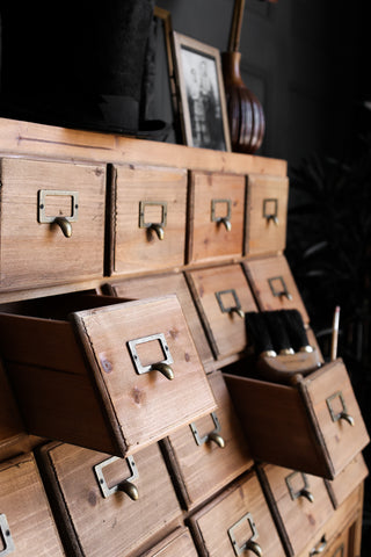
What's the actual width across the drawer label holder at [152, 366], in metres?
0.06 meters
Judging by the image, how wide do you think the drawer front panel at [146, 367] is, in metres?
0.15 meters
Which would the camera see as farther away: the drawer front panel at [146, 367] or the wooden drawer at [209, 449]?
the wooden drawer
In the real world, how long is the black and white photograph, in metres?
0.18 meters
